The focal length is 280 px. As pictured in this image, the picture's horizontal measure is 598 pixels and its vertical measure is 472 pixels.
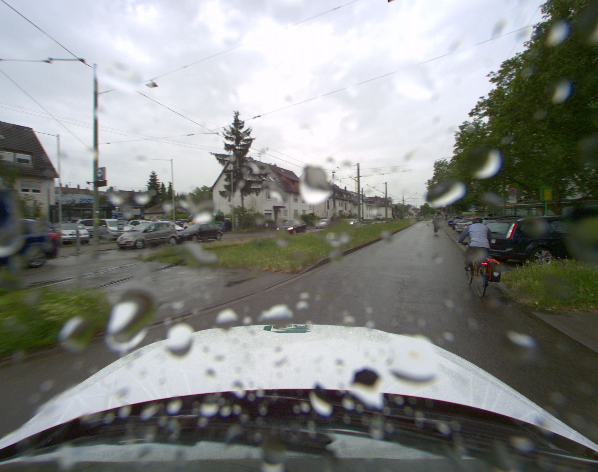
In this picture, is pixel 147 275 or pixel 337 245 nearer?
pixel 147 275

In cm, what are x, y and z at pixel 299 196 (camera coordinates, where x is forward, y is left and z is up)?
(5445, 1, 754)

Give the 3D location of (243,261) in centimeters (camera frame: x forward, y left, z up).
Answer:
(877, 174, -77)

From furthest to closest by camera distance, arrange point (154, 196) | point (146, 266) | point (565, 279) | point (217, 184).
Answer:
point (154, 196)
point (217, 184)
point (146, 266)
point (565, 279)

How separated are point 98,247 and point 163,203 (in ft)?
141

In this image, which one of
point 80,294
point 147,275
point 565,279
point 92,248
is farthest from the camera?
point 92,248

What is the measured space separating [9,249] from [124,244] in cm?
731

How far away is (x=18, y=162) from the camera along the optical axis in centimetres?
3193

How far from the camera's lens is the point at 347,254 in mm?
11683

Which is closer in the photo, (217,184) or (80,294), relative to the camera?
(80,294)

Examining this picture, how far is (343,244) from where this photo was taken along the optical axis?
14027mm

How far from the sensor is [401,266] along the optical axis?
9.10 meters

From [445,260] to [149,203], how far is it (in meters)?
61.6

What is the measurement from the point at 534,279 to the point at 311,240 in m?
8.48

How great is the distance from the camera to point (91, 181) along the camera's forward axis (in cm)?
1720

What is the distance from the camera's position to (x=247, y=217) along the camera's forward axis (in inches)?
1333

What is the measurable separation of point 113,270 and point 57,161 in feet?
43.7

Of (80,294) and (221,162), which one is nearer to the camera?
(80,294)

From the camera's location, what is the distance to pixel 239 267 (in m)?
8.53

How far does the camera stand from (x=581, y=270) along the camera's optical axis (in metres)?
6.89

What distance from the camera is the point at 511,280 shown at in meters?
6.83

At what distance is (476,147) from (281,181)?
101 feet

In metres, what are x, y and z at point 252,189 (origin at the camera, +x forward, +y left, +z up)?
(34.79, 5.95, 5.82)
